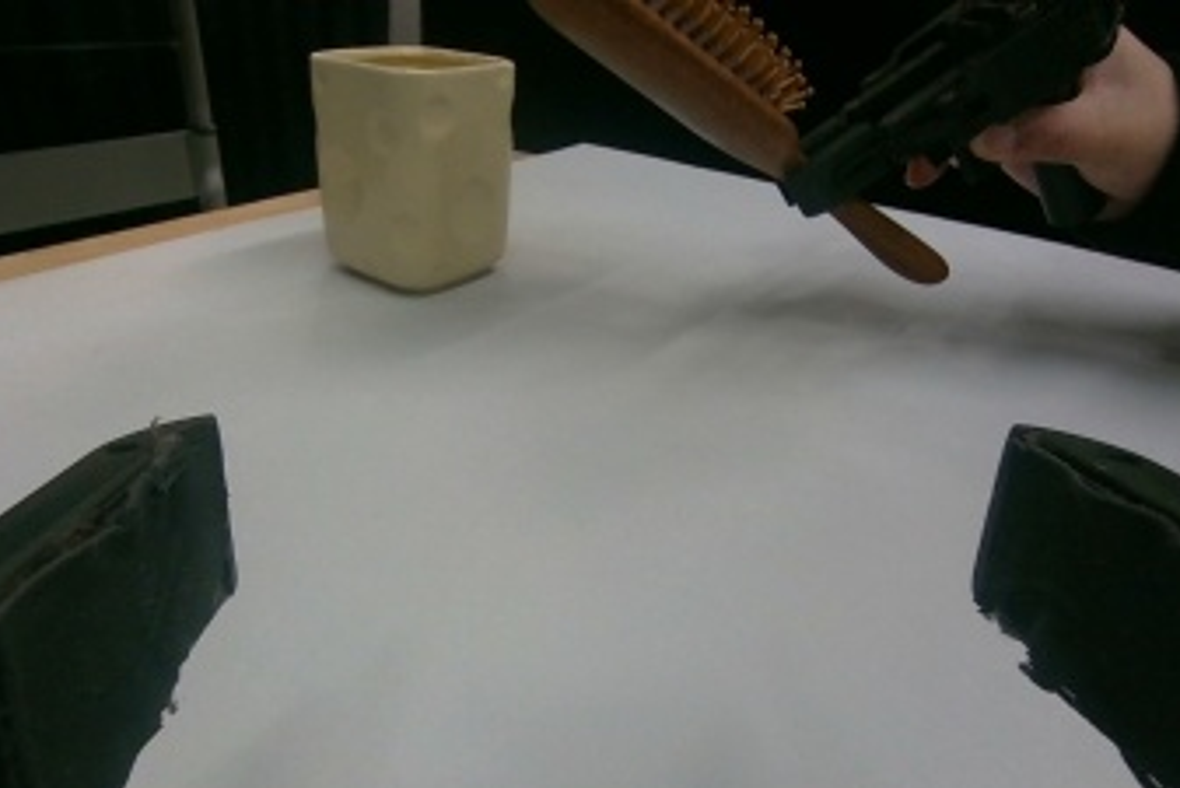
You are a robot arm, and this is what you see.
(1) If this photo were printed on thin paper, held up to a light and viewed from the back, on which side would the cup be: left or right?
Solution: Right.
(2) Which direction, left or right as seen in the image, should the hairbrush be nudged to get it farther from the cup?
Solution: Right.
